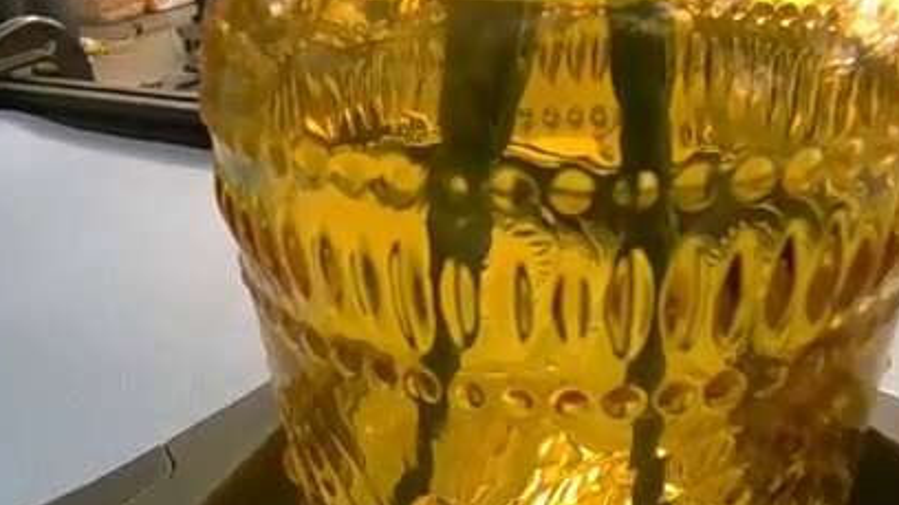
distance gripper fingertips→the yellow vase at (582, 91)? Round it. 6 cm in a straight line.
